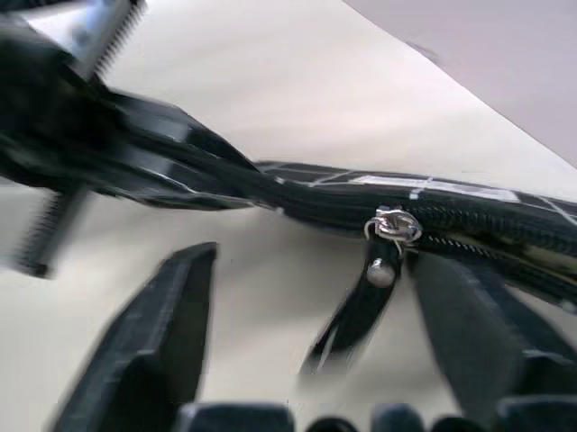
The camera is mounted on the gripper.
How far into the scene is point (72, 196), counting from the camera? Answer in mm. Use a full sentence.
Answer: Measured from the camera, point (72, 196) is 133 millimeters away.
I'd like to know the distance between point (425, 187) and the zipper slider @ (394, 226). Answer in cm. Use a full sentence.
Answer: The actual distance between point (425, 187) and the zipper slider @ (394, 226) is close to 1.8 centimeters.
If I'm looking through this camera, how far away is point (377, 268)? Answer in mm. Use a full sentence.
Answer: Seen from the camera, point (377, 268) lies at a depth of 95 millimeters.
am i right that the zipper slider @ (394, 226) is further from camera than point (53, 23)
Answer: No
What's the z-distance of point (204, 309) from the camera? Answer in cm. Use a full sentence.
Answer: The depth of point (204, 309) is 8.6 centimeters.
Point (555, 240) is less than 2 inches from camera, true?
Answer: No
